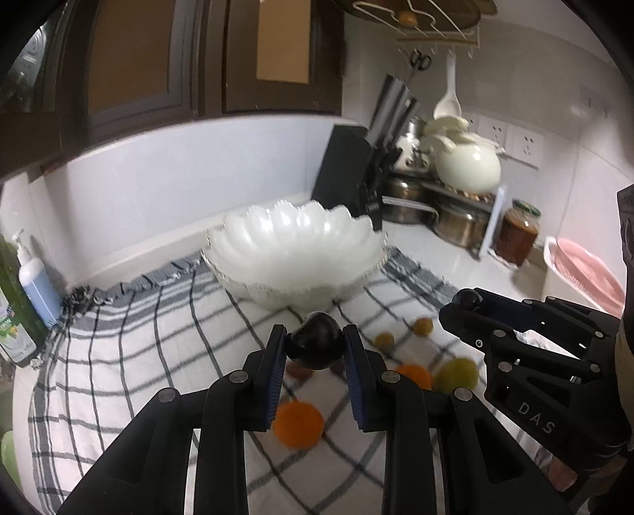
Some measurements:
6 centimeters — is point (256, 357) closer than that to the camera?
No.
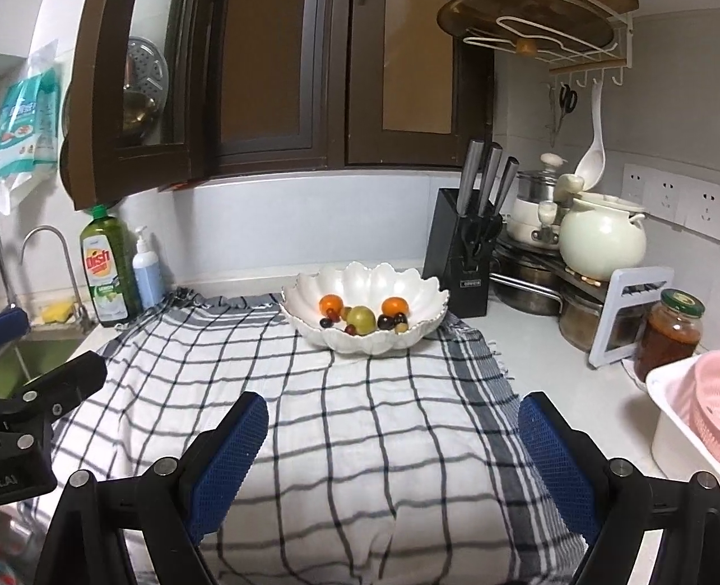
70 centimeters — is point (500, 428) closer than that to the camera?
Yes.
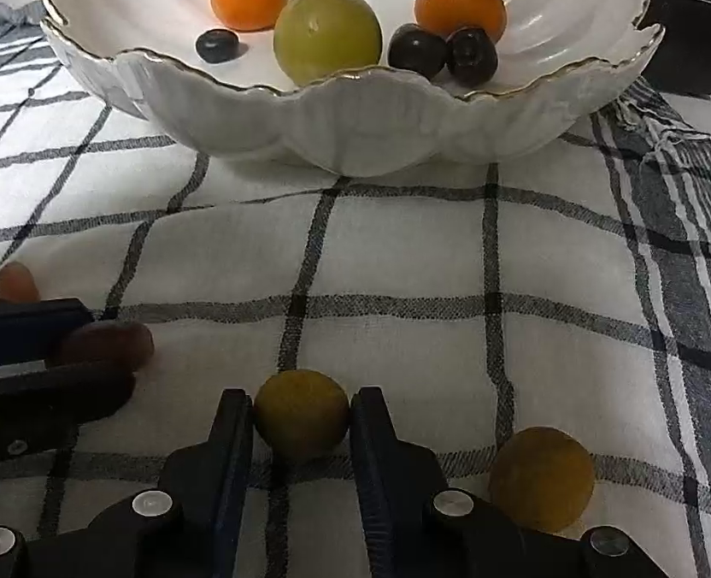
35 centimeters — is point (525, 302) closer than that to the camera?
Yes.
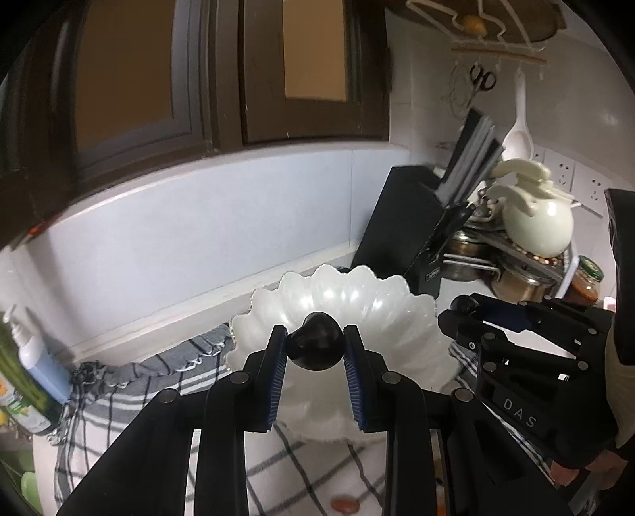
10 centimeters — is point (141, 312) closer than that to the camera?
No.
